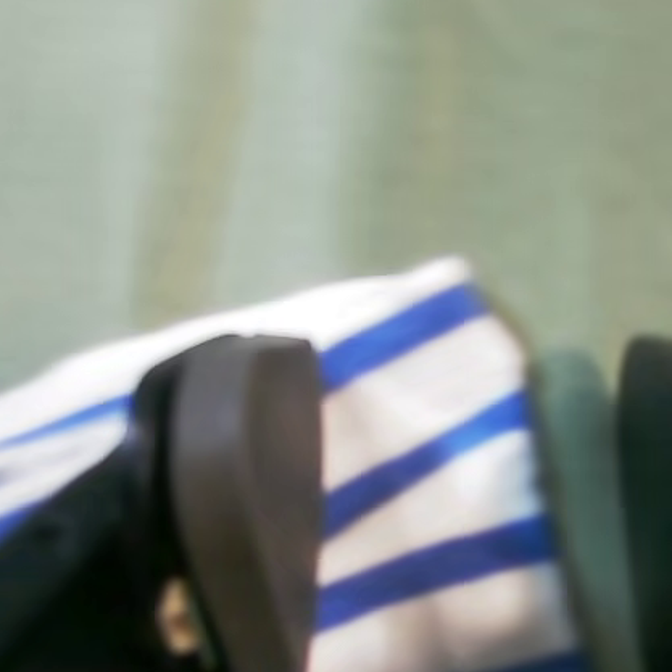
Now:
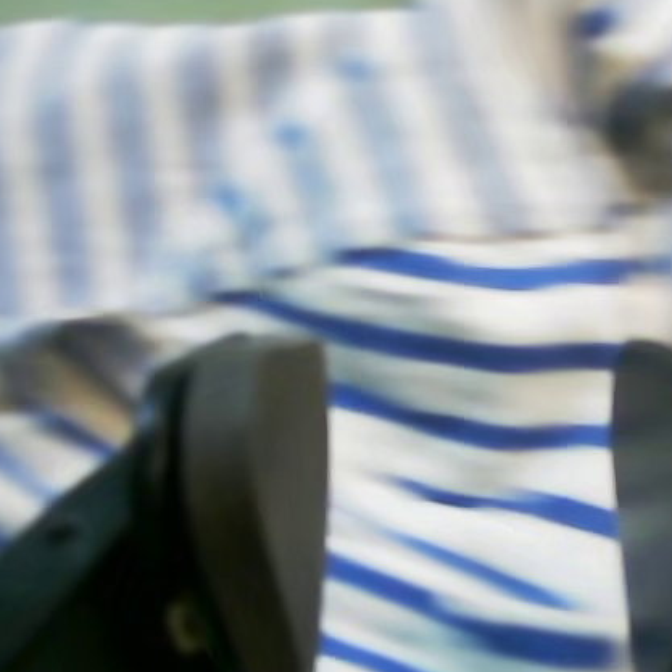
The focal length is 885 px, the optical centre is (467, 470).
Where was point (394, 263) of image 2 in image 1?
out of view
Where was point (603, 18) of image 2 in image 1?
out of view
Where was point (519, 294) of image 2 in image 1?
out of view
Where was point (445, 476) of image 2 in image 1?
out of view
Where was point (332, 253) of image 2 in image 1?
out of view
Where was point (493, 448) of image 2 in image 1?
out of view
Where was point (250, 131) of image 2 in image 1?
out of view
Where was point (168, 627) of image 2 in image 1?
on the gripper
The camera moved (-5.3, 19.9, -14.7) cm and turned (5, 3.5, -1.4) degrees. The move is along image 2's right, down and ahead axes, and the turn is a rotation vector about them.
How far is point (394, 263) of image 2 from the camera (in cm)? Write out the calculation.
Match in image 1: out of view, so can't triangulate
Depth by eye: about 18.4 cm
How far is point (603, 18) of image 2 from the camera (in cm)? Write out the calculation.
Match in image 1: out of view, so can't triangulate
Depth by eye: about 20.1 cm
